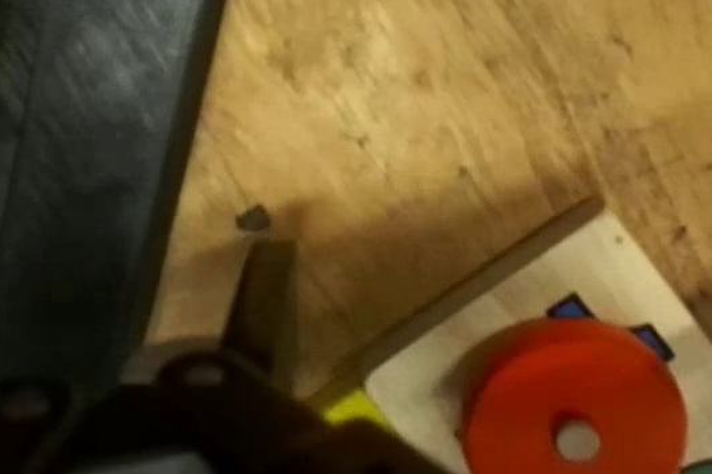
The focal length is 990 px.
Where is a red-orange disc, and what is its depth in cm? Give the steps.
Pixel: (576, 412)
Edges: (465, 419), (681, 398)
Span in the image = sqrt((681 - 465)^2 + (419 - 398)^2) = 217 px
Actual span ≈ 3.5 cm
Depth = focal length * actual span / span in the image = 990 * 3.5 / 217 = 16.0 cm
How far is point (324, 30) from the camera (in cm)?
17.1
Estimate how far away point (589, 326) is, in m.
0.164
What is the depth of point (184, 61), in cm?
15.9
